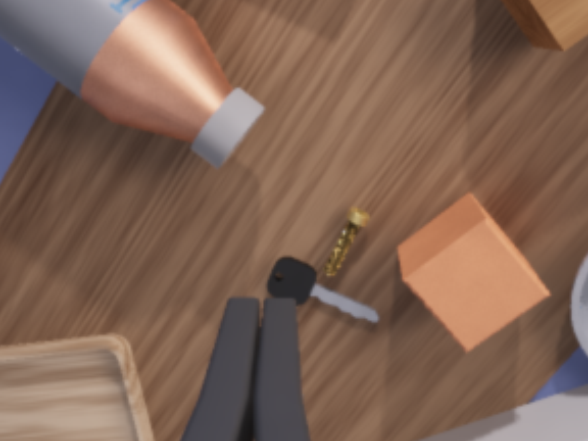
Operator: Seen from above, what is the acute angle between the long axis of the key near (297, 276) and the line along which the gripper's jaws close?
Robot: 23°.
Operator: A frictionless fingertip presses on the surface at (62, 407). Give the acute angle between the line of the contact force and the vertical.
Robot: 0°.
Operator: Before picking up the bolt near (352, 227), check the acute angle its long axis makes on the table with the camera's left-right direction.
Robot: 65°.
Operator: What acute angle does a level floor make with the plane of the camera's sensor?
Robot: 19°.
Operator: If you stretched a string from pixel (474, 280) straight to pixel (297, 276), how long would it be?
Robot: 8.0 centimeters.
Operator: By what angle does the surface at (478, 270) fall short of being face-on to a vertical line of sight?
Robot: 0°.
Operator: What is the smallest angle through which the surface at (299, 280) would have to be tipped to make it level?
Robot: 0°.
